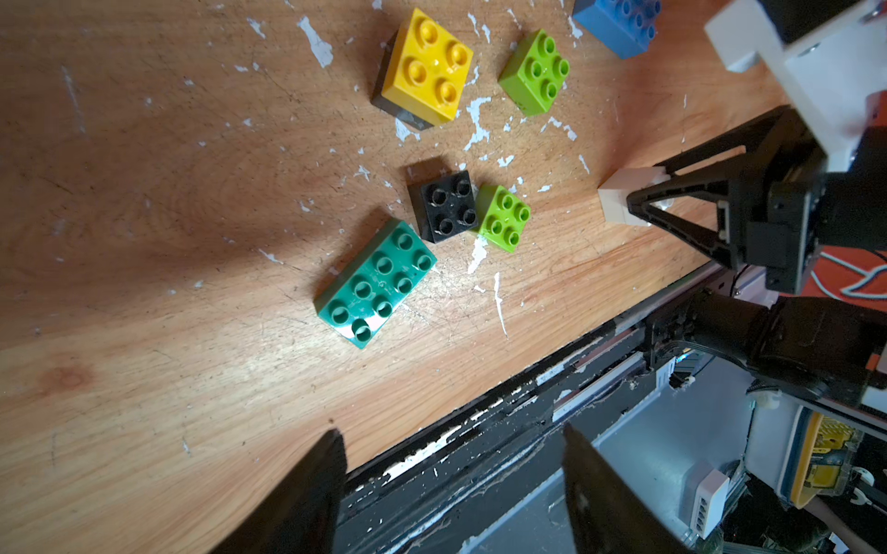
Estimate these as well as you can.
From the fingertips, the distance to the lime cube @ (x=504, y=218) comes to 13.7cm.
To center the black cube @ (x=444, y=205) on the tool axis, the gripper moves 0.2cm to the left and 3.8cm up.
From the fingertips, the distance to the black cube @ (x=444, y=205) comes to 11.7cm.
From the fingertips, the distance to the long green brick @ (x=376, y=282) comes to 9.3cm.
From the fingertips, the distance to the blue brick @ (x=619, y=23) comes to 26.7cm.
